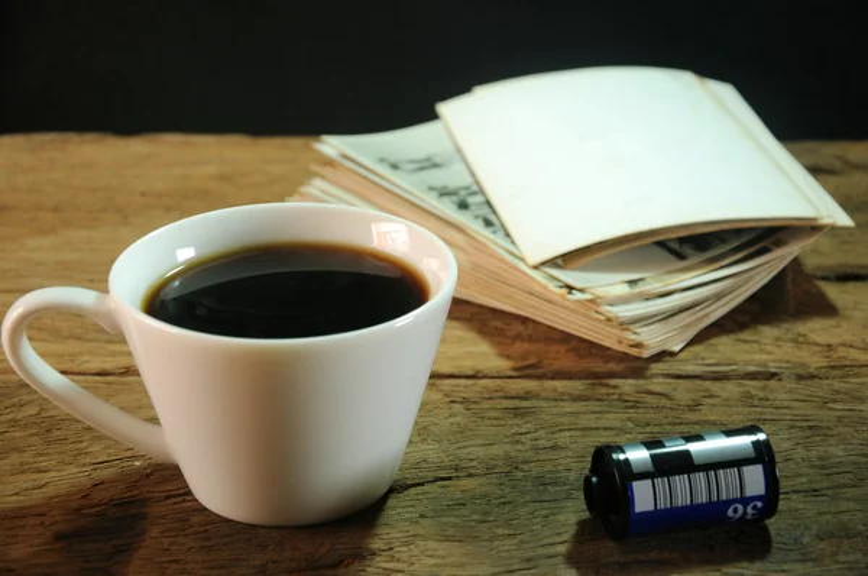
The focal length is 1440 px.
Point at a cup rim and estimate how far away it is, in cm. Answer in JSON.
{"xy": [291, 340], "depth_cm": 31.5}
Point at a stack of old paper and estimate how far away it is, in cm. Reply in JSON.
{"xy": [595, 197], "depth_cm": 47.5}
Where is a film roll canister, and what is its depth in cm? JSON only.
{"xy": [683, 482], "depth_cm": 34.4}
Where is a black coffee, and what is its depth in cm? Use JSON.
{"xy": [287, 293], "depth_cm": 36.3}
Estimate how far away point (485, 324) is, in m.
0.46
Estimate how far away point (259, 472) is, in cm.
33.8
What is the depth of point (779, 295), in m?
0.48
